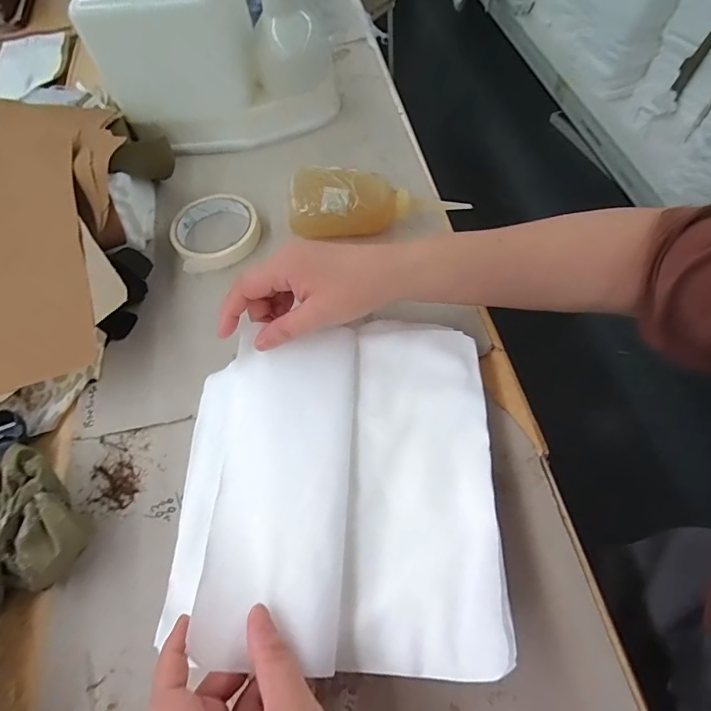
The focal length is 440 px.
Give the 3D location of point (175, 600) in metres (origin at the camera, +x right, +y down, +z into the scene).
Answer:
(-0.112, 0.152, 0.271)

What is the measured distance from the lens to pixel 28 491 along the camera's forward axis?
299mm

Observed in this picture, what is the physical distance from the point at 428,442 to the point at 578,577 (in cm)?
13.0

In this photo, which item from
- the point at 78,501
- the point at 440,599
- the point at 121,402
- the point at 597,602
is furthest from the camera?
the point at 121,402

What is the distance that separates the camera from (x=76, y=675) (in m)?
0.289

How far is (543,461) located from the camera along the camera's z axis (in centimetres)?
32.7

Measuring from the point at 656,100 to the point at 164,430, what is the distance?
65.08 inches

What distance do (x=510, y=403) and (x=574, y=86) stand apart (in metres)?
1.610

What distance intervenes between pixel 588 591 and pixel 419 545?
0.395 feet

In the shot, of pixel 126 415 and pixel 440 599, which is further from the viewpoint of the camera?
pixel 126 415

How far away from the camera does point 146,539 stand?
330 mm

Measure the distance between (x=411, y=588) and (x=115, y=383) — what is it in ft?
1.011

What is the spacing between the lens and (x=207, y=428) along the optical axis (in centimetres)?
32.9

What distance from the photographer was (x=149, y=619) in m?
0.306

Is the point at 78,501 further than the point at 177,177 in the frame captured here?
No

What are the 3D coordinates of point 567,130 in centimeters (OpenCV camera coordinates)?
(80.4, -85.5, 166.3)

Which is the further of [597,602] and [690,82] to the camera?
[690,82]

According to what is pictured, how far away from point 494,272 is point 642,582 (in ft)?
0.983

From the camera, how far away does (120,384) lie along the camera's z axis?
1.303 ft

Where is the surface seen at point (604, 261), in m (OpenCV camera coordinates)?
(0.187, -0.070, 0.329)

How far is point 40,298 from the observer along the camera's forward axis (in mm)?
398

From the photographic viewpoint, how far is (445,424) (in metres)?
0.310

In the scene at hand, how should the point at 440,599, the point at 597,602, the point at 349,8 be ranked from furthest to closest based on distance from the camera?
the point at 349,8
the point at 597,602
the point at 440,599
